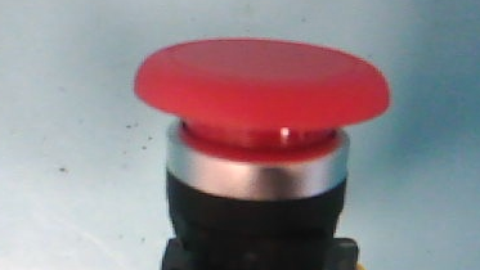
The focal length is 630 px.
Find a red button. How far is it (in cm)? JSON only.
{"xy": [247, 94], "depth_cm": 8.4}
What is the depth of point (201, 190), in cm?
9.3
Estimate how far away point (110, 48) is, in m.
0.177
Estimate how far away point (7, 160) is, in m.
0.180
